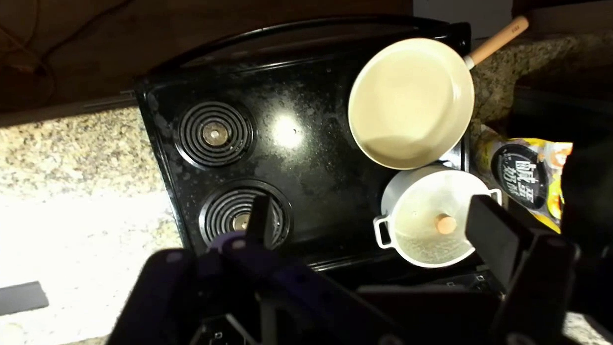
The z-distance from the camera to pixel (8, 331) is 77.4 centimeters.
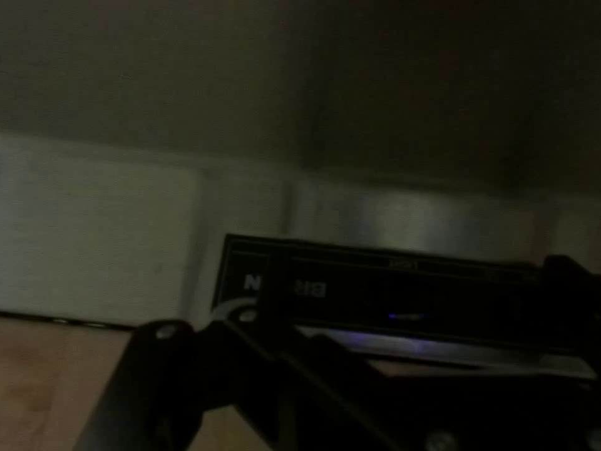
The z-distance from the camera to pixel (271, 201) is 17.5 centimeters.
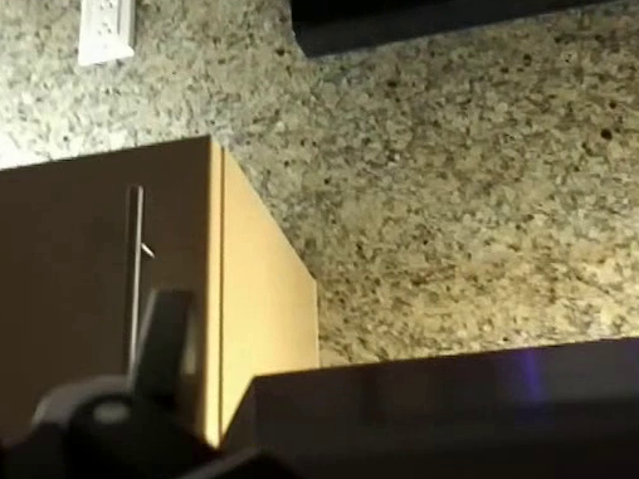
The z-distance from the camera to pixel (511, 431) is 38.4 centimeters.
